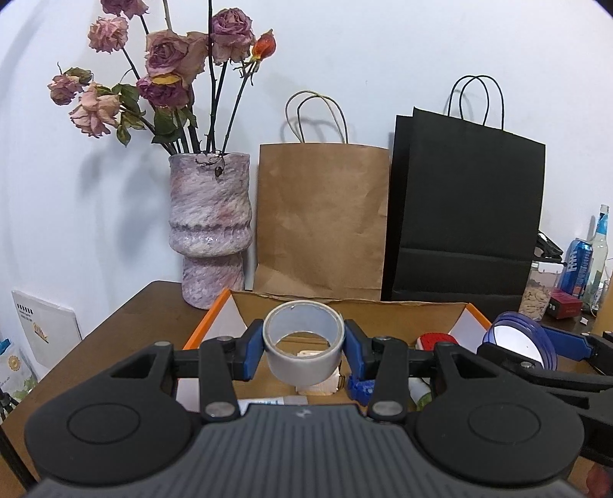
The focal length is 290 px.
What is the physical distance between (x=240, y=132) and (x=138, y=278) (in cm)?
38.0

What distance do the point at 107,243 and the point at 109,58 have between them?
1.403 ft

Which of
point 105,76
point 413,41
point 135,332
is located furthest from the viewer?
point 105,76

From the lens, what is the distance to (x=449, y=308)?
347 millimetres

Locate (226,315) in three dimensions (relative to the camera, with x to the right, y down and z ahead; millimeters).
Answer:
(-91, 68, 318)

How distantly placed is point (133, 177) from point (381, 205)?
1.549ft

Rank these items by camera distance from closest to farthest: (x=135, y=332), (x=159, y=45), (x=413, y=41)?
(x=159, y=45)
(x=135, y=332)
(x=413, y=41)

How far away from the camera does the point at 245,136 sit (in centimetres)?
45.5

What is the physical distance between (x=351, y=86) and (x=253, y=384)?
464 mm

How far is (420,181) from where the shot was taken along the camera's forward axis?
357 mm

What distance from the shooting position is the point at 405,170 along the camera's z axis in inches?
14.52

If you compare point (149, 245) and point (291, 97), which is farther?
point (149, 245)

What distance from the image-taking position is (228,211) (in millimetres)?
384

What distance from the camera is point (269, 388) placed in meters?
0.281

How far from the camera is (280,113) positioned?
439 mm

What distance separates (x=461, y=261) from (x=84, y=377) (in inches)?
20.85

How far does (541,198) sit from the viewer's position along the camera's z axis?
0.336 meters

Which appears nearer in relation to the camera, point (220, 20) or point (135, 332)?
point (220, 20)

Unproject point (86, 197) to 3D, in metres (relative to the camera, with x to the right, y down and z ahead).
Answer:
(-0.502, -0.133, 0.505)

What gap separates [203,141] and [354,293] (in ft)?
1.208

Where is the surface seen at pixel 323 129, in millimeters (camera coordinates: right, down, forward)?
(30, -211, 444)

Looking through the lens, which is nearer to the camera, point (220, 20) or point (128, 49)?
point (220, 20)

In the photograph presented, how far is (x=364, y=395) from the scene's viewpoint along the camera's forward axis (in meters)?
0.258
